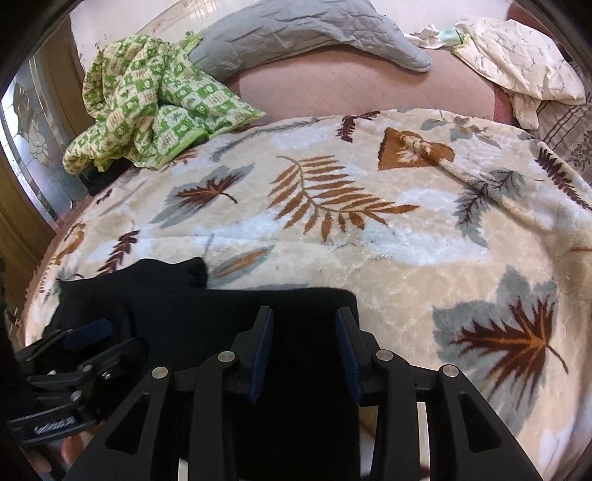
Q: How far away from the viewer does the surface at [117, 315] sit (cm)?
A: 13.2cm.
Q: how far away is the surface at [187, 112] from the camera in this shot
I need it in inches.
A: 14.7in.
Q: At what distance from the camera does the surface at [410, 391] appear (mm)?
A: 59mm.
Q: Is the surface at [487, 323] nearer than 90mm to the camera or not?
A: No.
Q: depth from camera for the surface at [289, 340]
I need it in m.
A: 0.126m.
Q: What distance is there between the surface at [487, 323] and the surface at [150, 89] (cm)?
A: 66.9cm.
